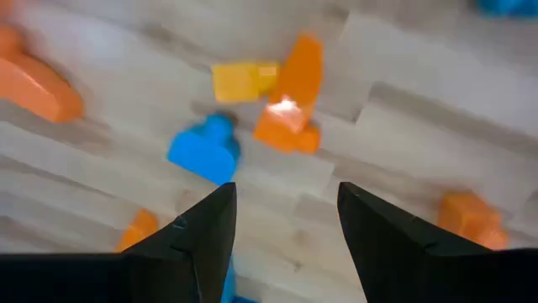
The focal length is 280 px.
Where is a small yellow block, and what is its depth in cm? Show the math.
Position in the image: (244, 79)
Opposite edges: (213, 83), (275, 80)
Span in pixels = √((275 − 213)² + (83 − 80)²) = 62 px
Actual span ≈ 5.2 cm
Distance from the camera = focal length × actual span ÷ span in pixels = 280 × 5.2 ÷ 62 = 23.5 cm
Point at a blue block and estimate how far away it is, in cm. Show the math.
Position in the image: (204, 151)
Opposite edges: (195, 172), (224, 115)
Span in pixels = √((224 − 195)² + (172 − 115)²) = 64 px
Actual span ≈ 6.0 cm
Distance from the camera = focal length × actual span ÷ span in pixels = 280 × 6.0 ÷ 64 = 26.2 cm
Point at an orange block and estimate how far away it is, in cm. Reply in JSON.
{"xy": [34, 87], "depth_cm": 25.3}
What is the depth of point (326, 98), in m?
0.26
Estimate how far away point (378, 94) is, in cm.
24.8
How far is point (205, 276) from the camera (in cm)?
6.6
